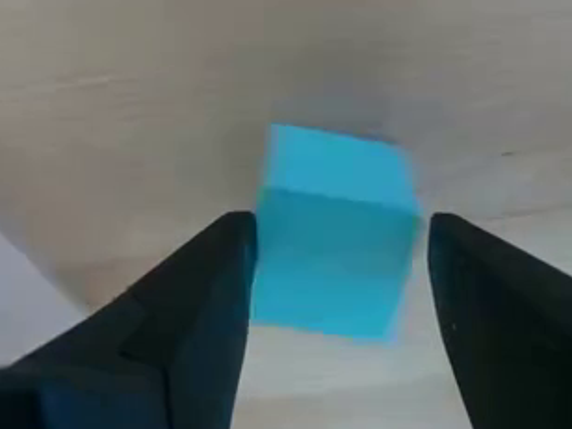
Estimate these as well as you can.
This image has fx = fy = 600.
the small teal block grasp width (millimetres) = 26
